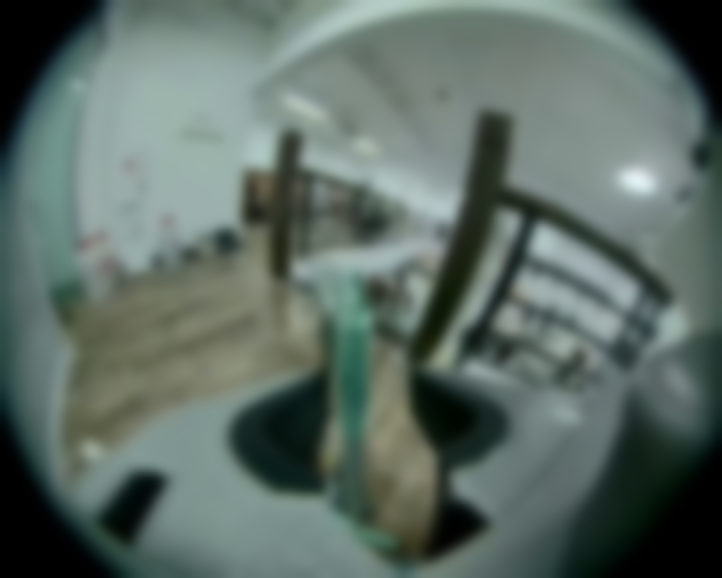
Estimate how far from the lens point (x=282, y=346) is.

roughly 0.87 m

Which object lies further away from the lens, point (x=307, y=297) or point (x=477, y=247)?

point (x=307, y=297)

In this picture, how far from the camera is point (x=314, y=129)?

roughly 3.70 m

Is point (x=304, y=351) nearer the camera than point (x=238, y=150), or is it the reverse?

point (x=304, y=351)

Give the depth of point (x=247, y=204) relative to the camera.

roughly 3.81 m

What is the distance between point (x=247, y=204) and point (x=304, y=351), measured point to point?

roughly 4.78 m

